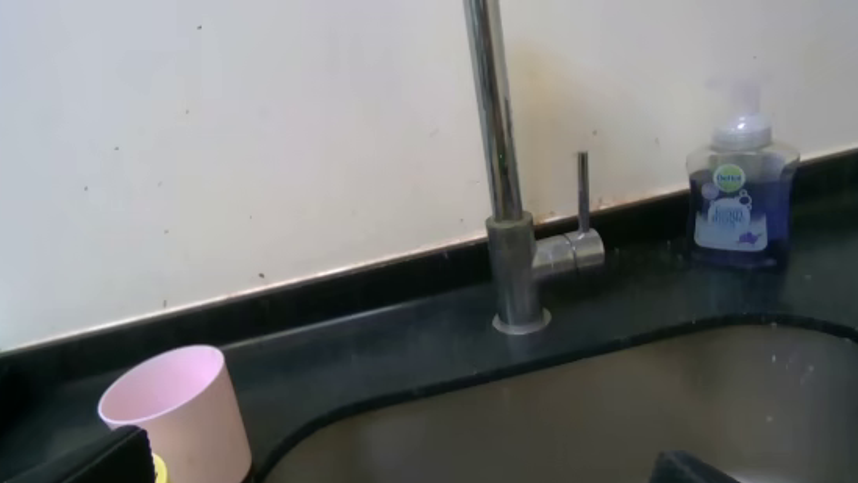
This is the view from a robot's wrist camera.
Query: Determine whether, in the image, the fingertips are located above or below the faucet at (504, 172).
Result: below
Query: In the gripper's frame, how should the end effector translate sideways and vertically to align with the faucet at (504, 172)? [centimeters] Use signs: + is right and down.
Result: +6.8, +2.6
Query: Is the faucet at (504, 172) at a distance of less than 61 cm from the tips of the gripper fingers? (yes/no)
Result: yes
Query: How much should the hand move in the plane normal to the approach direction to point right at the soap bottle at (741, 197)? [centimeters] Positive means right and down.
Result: +26.0, +5.3
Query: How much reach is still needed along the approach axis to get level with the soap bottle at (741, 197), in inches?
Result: 12.3
